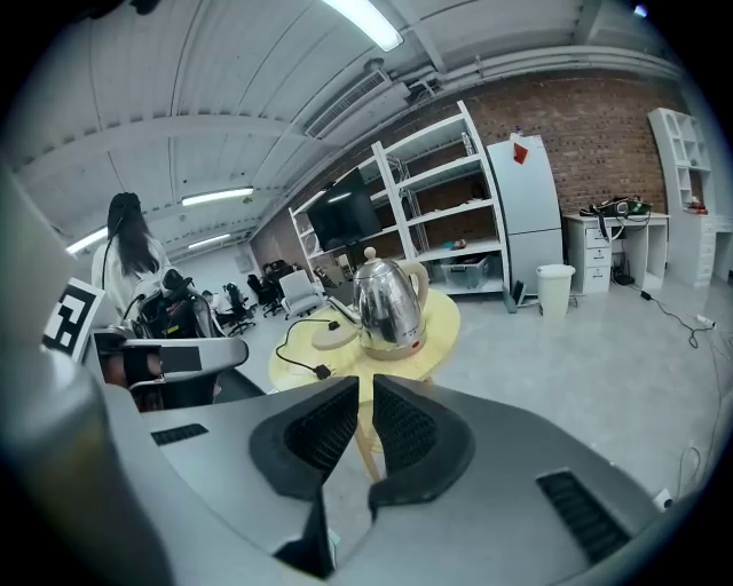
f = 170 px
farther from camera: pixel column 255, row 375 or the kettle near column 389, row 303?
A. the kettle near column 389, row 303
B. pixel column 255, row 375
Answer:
B
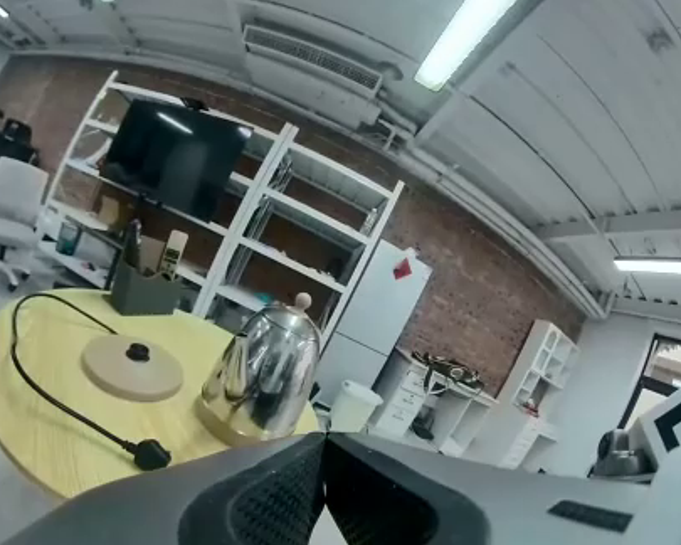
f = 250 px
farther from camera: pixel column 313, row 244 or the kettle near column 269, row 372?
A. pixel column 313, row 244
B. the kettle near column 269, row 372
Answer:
A
